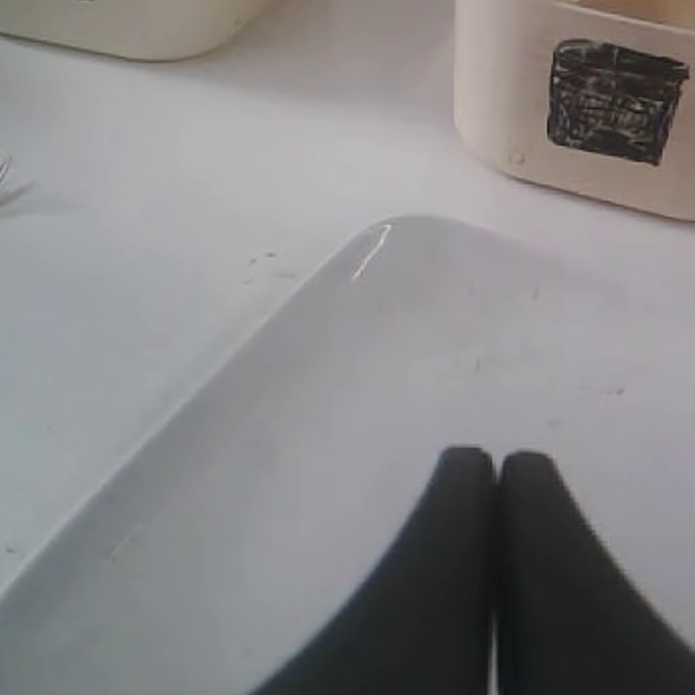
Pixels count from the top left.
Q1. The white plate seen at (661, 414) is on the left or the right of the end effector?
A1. right

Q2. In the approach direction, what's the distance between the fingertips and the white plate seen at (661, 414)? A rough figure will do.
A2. 218 mm

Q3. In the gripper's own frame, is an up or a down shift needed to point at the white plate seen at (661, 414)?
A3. down

